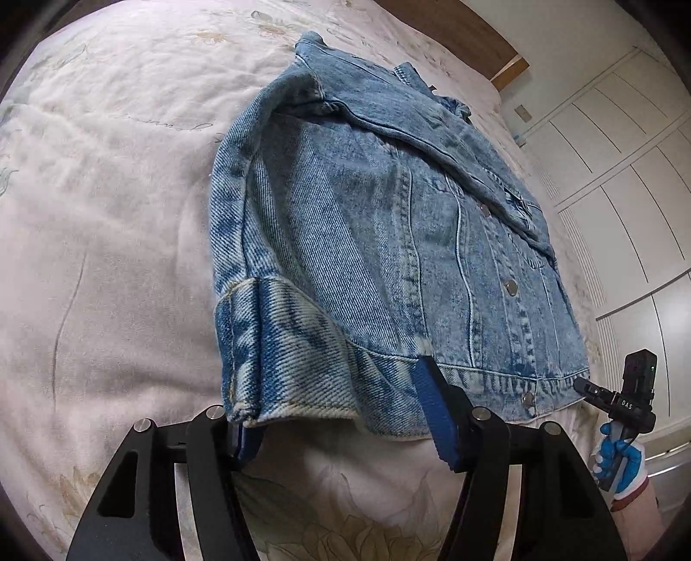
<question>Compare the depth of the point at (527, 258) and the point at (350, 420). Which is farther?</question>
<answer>The point at (527, 258) sits farther back.</answer>
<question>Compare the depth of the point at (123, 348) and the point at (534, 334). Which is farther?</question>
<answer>The point at (534, 334) sits farther back.</answer>
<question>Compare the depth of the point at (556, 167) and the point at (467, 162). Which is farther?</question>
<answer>The point at (556, 167) sits farther back.</answer>
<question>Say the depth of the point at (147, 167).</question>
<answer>About 107 millimeters from the camera.</answer>
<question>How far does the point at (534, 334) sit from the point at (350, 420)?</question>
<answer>Straight line: 220 millimeters.</answer>
